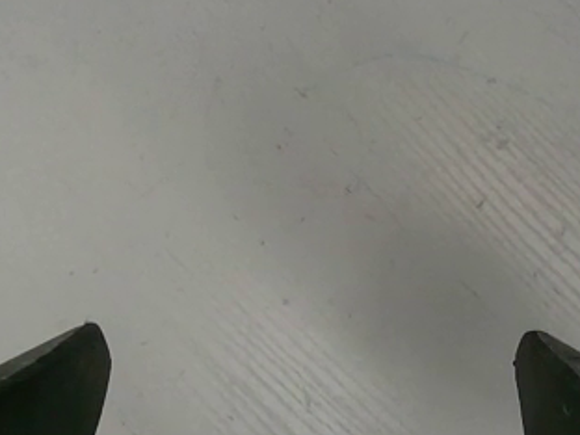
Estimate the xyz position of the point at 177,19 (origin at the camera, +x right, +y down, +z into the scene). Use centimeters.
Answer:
(-4.3, -7.6, 29.0)

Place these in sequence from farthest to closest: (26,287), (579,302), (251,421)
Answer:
(26,287) → (251,421) → (579,302)

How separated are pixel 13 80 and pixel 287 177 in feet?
0.397

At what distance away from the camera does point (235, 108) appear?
28.3 centimetres

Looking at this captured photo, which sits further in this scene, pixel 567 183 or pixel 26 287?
pixel 26 287

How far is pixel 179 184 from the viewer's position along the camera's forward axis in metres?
0.287

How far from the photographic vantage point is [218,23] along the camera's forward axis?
0.937ft

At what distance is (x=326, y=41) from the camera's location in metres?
0.275

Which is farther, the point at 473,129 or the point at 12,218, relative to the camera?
the point at 12,218

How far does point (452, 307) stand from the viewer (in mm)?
260

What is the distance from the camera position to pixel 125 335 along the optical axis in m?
0.290

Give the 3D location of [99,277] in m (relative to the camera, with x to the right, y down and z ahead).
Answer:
(-0.075, 0.024, 0.294)

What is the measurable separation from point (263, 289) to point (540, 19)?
0.140 m

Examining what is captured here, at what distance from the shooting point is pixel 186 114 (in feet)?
0.943

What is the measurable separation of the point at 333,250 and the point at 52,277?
0.115 metres

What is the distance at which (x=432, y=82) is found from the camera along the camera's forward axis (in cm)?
26.5

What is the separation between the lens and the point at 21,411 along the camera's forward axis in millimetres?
112

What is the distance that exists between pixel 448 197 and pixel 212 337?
0.342ft

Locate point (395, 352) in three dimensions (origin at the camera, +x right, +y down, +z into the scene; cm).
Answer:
(3.9, 5.0, 26.5)

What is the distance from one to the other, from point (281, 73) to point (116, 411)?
0.147 m

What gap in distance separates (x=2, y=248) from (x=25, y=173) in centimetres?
3.2

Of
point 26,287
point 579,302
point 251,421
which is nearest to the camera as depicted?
point 579,302

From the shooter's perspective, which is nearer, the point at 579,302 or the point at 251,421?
the point at 579,302
